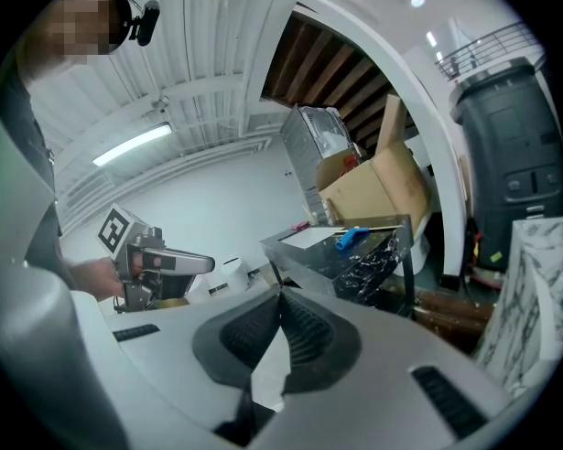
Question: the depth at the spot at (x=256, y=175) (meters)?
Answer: about 2.87 metres

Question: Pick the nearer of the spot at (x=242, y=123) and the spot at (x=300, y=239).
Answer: the spot at (x=300, y=239)

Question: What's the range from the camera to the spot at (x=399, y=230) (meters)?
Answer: about 0.43 metres

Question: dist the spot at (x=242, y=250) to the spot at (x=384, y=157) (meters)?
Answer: about 2.64 metres

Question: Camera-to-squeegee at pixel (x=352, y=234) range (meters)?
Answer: about 0.49 metres

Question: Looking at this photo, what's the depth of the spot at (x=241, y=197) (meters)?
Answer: about 2.74 metres

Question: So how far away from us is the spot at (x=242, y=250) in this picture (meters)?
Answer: about 2.69 metres

